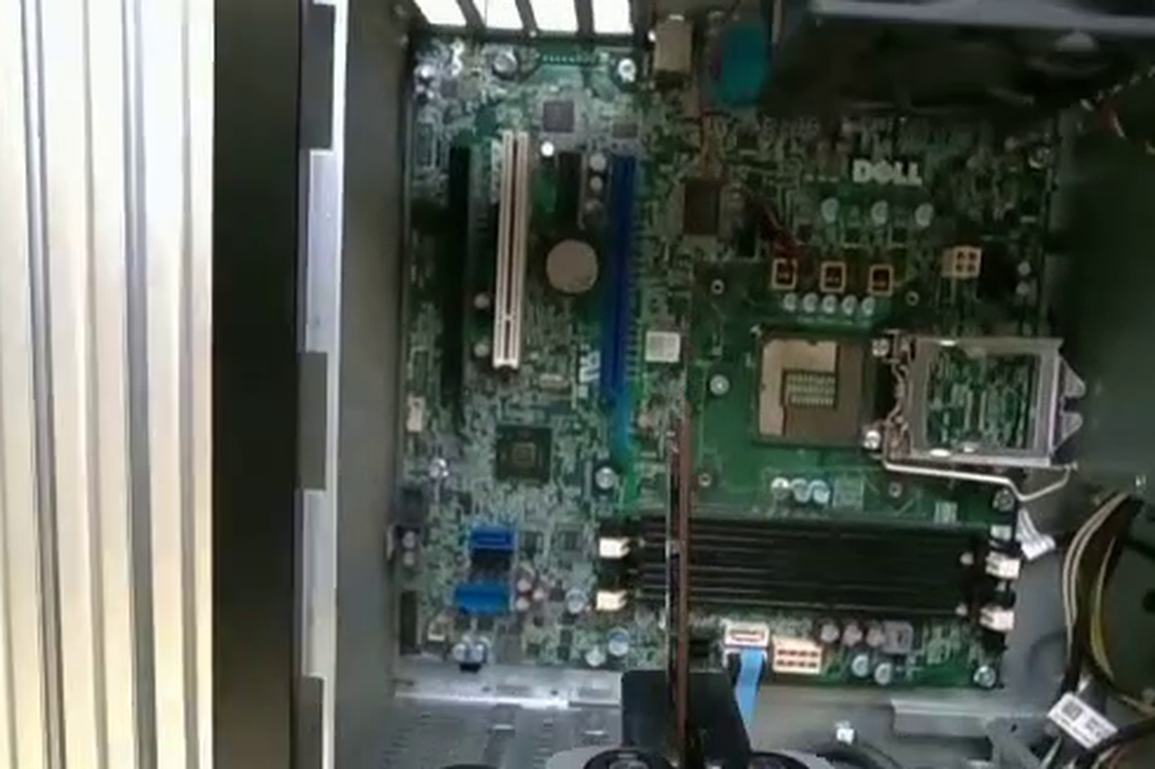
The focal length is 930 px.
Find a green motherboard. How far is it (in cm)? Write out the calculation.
Location: (638, 255)
Opposite edges: (406, 349), (1038, 381)
Apparent size = √((1038 − 406)² + (381 − 349)²) = 633 px
Physical size ≈ 24.3 cm
Depth = focal length × physical size ÷ apparent size = 930 × 24.3 ÷ 633 = 35.7 cm
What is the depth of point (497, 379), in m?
0.362
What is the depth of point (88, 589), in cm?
39.2
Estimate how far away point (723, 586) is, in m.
0.365
